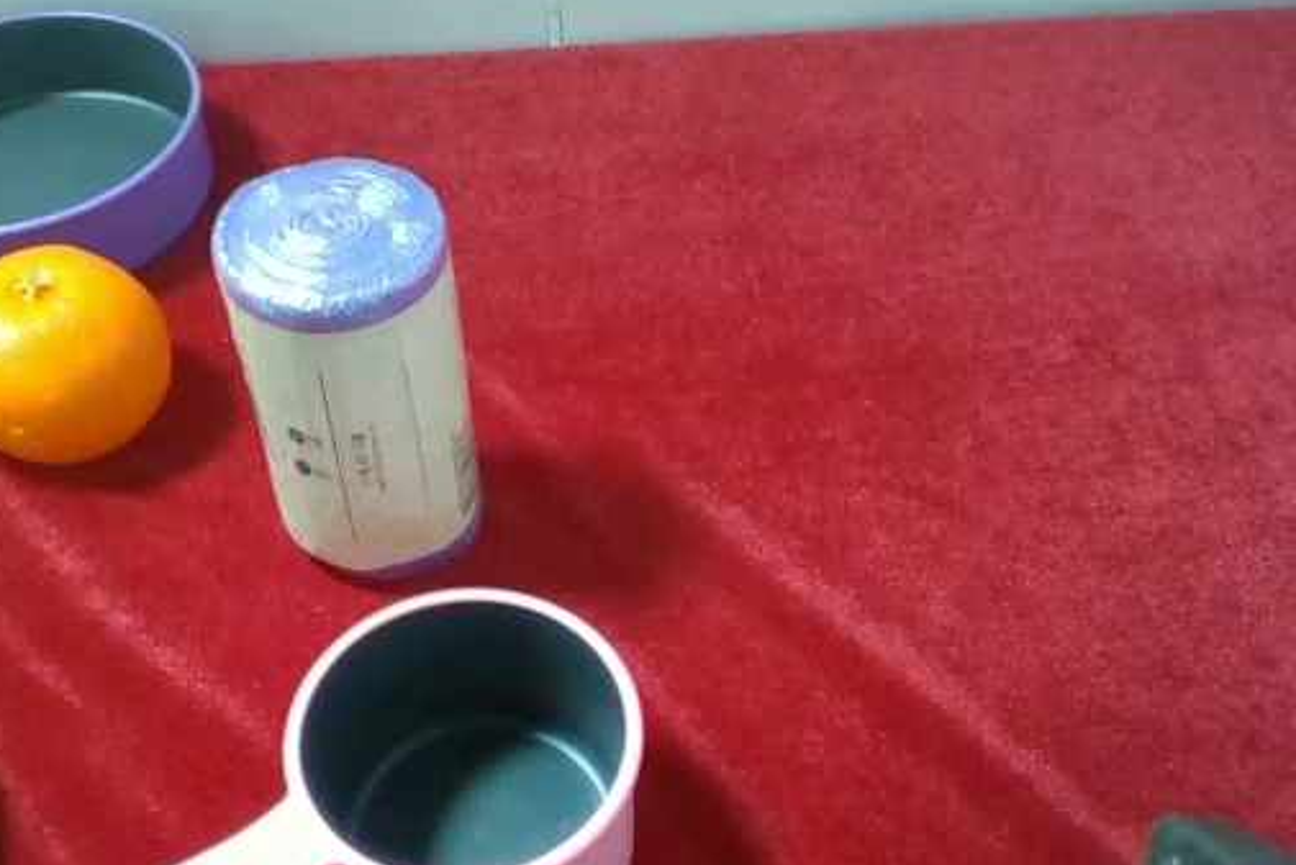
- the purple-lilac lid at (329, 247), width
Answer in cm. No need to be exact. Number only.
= 6
